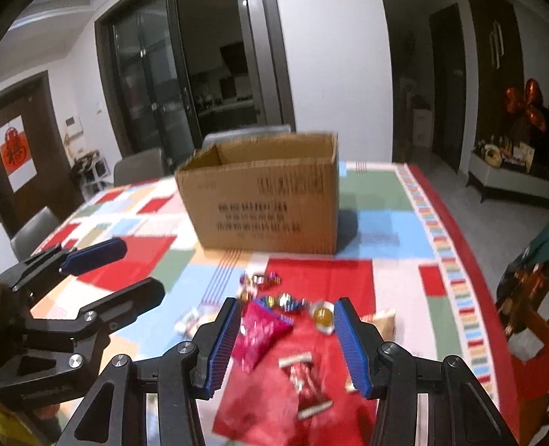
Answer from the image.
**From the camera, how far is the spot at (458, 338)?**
18.3 cm

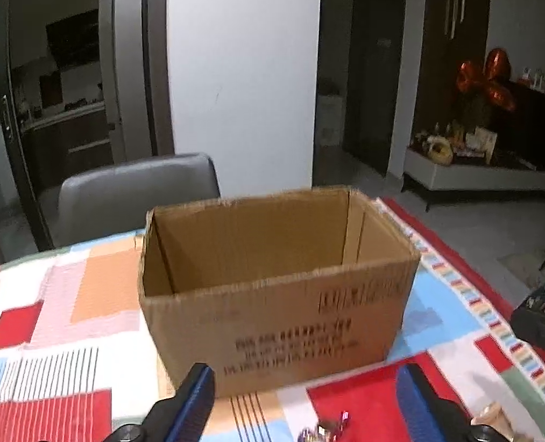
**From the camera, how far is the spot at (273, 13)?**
112.5 cm

